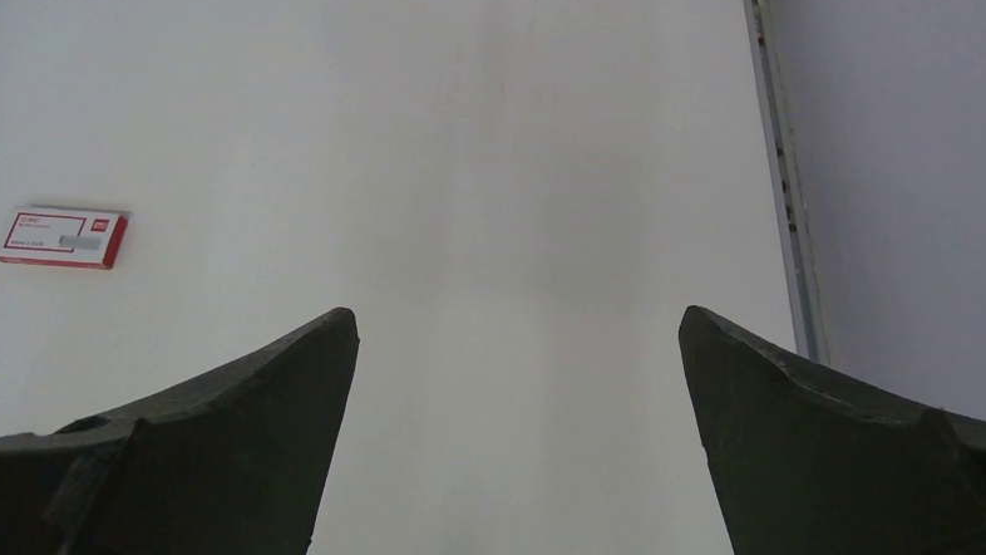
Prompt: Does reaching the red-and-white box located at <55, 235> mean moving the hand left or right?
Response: left

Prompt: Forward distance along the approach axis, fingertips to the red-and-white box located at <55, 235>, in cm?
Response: 16.0 centimetres

